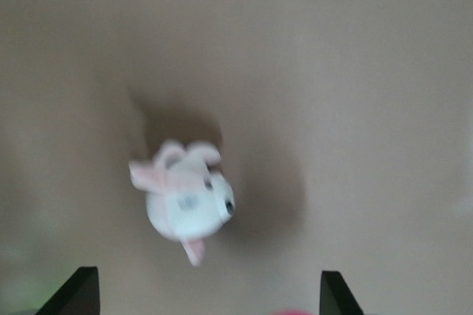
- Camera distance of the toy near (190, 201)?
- Close to 49.8 cm.
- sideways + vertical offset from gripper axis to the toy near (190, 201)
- Move 4.7 cm to the left and 3.3 cm down.
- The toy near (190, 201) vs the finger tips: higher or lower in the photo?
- The toy near (190, 201) is higher in the photo.
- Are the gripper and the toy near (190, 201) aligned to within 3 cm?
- No
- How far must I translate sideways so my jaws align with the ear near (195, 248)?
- 4.9 cm to the left.
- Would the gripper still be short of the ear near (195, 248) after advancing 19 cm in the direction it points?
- Yes
